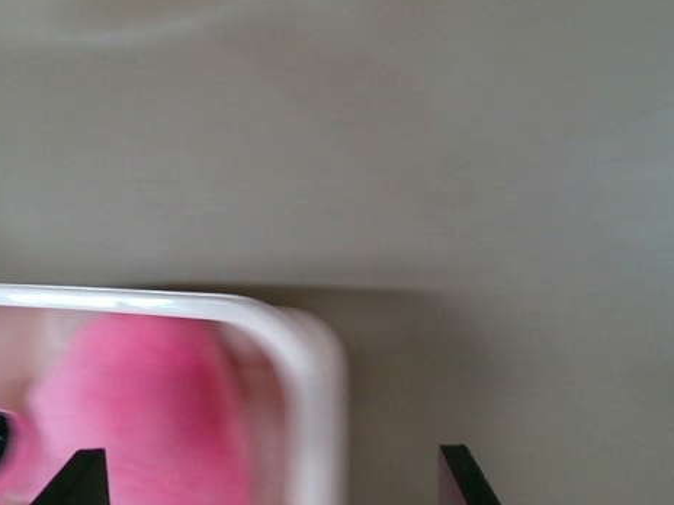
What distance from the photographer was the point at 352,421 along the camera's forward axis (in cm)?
42.3

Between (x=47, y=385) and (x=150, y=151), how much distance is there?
203 millimetres

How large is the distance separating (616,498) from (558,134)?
0.804ft

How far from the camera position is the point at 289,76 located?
0.429 m

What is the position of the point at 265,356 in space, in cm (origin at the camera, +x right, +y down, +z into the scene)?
(-5.2, 7.5, 40.6)

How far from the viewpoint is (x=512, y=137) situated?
0.390m

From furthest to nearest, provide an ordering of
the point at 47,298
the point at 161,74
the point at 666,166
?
the point at 161,74, the point at 666,166, the point at 47,298

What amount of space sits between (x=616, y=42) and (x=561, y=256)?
0.143 metres

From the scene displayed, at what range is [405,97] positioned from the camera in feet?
1.338

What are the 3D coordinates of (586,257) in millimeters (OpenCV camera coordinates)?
(165, 3, 379)

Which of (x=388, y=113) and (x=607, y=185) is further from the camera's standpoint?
(x=388, y=113)

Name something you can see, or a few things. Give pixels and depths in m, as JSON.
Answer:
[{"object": "toy", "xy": [135, 440], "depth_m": 0.330}]

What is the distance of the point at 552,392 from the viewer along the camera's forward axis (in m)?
0.387

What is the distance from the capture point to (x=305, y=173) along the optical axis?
0.430 metres

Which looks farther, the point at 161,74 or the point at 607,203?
the point at 161,74

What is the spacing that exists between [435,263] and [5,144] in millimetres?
403

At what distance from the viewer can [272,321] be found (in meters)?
0.286

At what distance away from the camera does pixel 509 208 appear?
1.284ft
